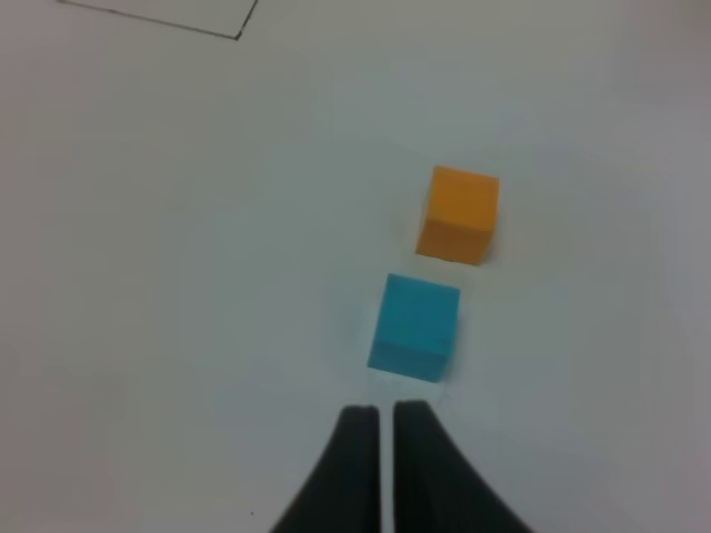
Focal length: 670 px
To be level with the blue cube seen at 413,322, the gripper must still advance 0.212m.
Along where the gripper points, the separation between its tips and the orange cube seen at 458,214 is 0.269m.
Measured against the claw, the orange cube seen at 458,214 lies right.
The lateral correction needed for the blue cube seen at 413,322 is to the right.
